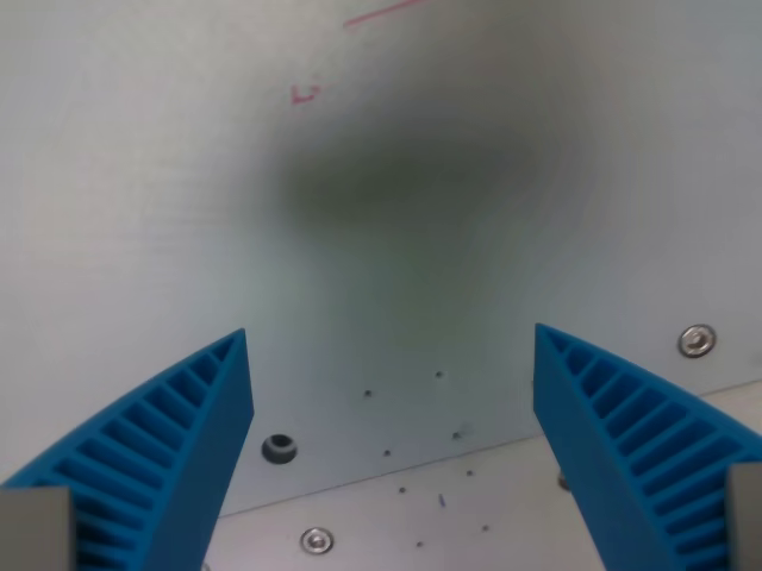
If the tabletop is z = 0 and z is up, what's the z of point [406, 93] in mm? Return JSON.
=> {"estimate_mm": 0}
